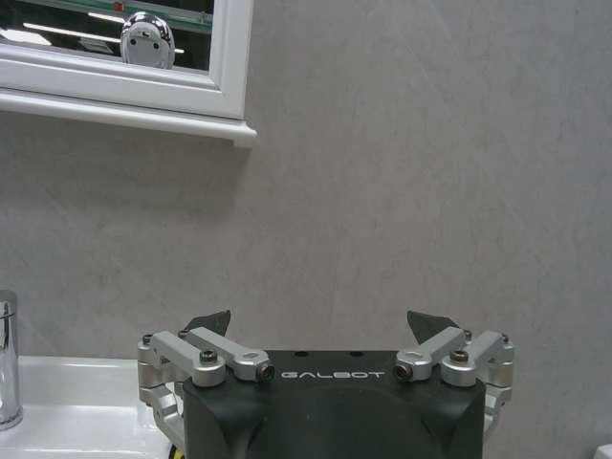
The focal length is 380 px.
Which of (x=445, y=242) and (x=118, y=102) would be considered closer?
(x=118, y=102)

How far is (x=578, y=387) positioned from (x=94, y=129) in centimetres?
90.7

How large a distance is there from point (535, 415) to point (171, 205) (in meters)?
0.724

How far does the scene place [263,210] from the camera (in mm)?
561

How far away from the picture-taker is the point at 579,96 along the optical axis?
1.935ft

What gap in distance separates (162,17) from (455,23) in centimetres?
41.3

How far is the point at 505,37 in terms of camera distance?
1.831ft

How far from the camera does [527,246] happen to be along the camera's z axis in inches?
24.29

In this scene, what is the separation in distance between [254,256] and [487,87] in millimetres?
440

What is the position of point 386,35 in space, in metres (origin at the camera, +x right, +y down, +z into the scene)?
(0.125, -0.282, 0.535)

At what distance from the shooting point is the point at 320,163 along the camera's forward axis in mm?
558

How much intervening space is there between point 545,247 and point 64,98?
0.731 m

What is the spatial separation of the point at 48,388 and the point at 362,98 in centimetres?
62.6

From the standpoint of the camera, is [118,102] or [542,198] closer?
[118,102]

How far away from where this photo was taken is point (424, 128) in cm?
56.6

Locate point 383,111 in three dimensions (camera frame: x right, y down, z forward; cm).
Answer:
(12.5, -17.9, 55.5)

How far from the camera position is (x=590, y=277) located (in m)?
0.641

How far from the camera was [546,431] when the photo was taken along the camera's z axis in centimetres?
67.1

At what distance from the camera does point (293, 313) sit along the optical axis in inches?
23.38

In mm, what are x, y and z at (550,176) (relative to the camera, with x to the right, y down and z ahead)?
(408, -90, 604)

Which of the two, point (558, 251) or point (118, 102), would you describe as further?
point (558, 251)
